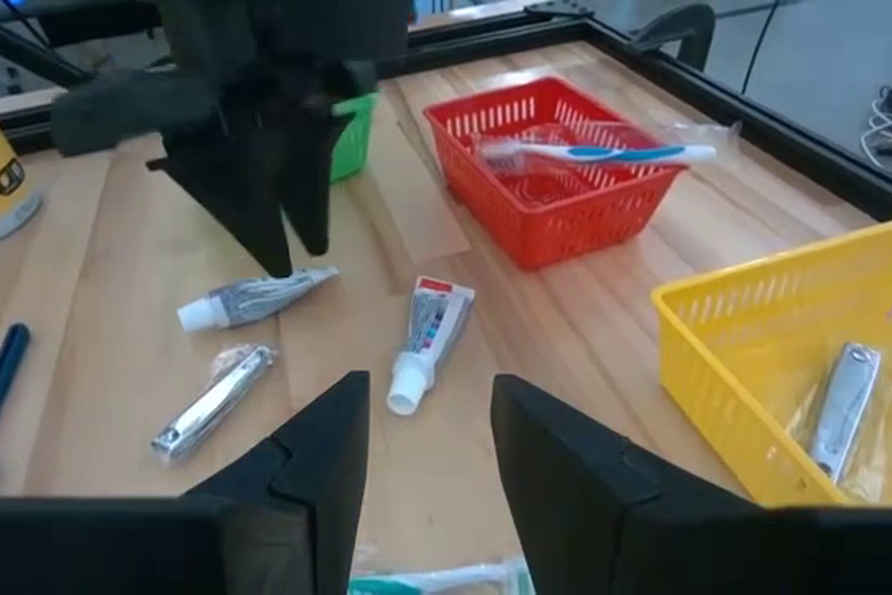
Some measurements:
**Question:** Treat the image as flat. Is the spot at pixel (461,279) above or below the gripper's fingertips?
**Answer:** above

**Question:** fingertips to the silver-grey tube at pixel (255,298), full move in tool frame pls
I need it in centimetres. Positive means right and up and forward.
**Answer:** -9.4, -5.8, 21.1

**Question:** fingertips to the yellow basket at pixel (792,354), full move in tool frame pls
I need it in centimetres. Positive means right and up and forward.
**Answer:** 19.5, -6.6, 15.0

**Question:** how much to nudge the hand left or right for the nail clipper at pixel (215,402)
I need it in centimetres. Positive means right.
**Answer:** -10.2

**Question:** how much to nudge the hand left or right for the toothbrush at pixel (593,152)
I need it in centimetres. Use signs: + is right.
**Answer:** 11.8

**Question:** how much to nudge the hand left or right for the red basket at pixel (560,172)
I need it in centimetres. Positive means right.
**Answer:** 10.4

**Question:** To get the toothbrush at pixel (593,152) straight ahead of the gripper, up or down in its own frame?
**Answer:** up

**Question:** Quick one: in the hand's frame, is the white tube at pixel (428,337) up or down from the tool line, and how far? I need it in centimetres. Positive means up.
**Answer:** -6.3

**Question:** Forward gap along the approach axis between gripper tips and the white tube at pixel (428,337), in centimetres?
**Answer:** 16.4

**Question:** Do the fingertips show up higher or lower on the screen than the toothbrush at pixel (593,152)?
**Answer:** lower

